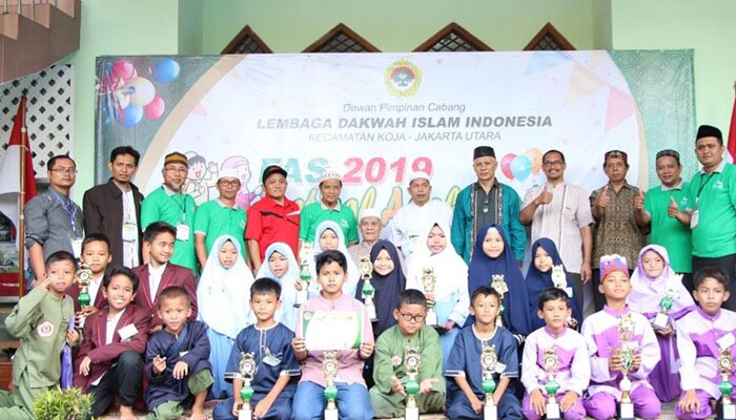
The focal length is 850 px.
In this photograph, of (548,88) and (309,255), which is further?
(548,88)

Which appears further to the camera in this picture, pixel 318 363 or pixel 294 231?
pixel 294 231

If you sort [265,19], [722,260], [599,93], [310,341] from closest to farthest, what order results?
[310,341] → [722,260] → [599,93] → [265,19]

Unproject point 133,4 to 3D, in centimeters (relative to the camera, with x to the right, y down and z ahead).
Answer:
(-234, -205, 843)

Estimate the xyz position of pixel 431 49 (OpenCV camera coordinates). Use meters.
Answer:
(0.71, -1.78, 9.37)

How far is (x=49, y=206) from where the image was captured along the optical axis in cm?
668

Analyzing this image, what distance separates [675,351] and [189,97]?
4.88m

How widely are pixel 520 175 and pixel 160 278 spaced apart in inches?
139

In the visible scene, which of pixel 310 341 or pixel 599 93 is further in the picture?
pixel 599 93

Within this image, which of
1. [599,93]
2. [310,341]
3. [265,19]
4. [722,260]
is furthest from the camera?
[265,19]

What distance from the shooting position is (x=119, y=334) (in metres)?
5.68

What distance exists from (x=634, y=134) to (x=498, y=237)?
2.42 m

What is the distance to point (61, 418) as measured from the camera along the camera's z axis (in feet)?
15.1

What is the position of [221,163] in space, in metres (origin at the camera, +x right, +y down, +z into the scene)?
(-1.39, -0.44, 8.03)

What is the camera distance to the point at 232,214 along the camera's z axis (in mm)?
7281

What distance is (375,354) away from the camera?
5645mm

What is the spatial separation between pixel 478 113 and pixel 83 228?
12.2ft

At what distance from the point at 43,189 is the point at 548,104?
5011mm

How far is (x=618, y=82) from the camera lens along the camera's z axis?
314 inches

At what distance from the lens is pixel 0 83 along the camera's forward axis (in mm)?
7219

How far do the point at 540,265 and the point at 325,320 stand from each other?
5.80 ft

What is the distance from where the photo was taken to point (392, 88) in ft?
26.5

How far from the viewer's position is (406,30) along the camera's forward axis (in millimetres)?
9406
